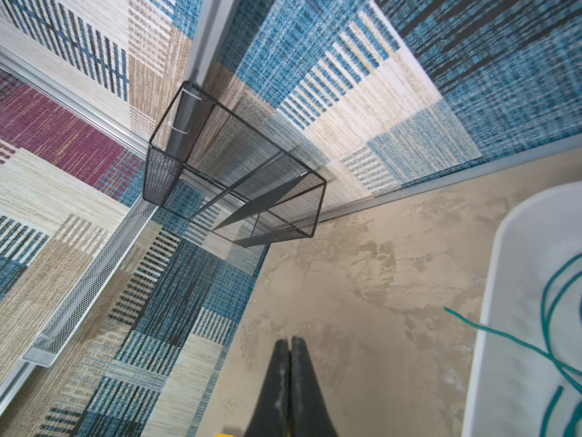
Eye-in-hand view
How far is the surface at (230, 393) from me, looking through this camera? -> That's 56.8 cm.
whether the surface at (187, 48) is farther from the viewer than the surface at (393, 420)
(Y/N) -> Y
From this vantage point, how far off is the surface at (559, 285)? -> Depth: 21.9 cm.
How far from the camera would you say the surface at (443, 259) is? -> Close to 32.2 cm.
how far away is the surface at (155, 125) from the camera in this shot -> The depth is 60.9 cm.
